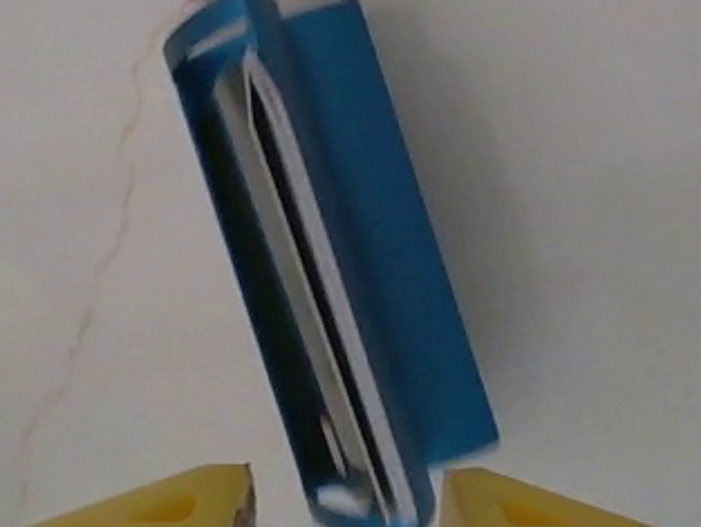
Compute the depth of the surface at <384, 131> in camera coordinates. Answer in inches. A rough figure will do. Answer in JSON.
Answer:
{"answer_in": 7}
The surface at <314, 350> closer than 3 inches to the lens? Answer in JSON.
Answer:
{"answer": false}
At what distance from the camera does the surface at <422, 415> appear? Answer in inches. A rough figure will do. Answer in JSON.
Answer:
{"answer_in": 7}
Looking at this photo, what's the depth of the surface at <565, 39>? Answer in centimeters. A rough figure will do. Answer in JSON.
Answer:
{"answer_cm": 17}
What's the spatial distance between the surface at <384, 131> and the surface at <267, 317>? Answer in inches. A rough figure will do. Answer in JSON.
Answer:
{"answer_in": 2}
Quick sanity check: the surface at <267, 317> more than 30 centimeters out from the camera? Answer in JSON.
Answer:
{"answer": false}
